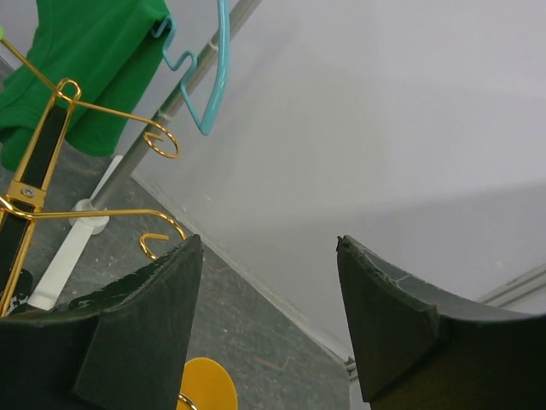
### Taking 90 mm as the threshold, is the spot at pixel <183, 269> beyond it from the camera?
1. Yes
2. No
1.

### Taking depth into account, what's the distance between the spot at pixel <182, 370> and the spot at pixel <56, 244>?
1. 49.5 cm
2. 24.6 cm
1.

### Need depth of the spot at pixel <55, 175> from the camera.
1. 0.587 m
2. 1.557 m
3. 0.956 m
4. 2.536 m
1.

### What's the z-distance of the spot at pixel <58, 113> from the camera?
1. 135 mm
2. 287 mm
2.

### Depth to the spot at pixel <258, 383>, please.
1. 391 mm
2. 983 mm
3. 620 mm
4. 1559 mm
3.

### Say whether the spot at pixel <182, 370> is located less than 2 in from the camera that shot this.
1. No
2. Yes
1.

